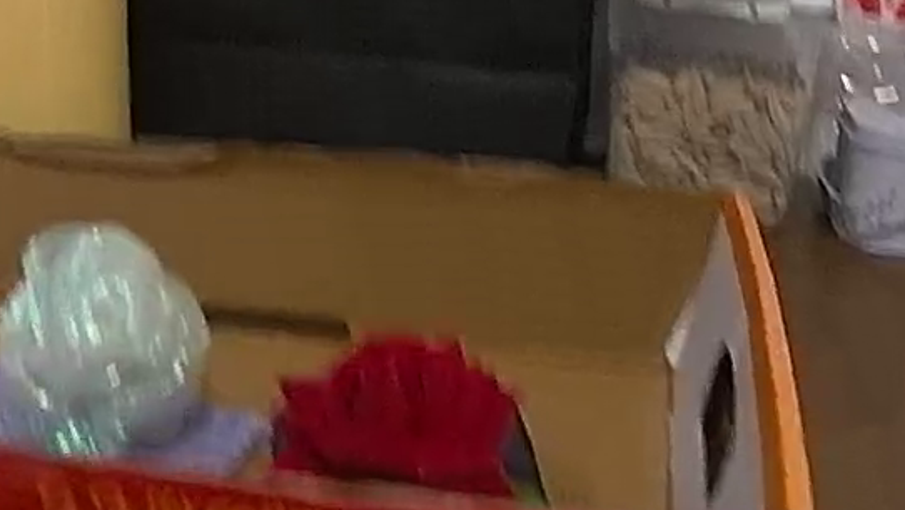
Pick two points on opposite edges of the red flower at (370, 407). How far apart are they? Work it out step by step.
True span ≈ 5.4 cm
Opposite edges: (282, 396), (514, 425)
Span in pixels = sqrt((514 - 282)^2 + (425 - 396)^2) = 234 px
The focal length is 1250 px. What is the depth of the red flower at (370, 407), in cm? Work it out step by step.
Distance = focal length * true span / span in pixels = 1250 * 5.4 / 234 = 28.8 cm
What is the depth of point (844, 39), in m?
0.630
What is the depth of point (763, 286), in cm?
32.4
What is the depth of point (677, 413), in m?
0.402
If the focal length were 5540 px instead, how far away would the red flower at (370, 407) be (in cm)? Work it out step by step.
Distance = focal length * true span / span in pixels = 5540 * 5.4 / 234 = 127.8 cm
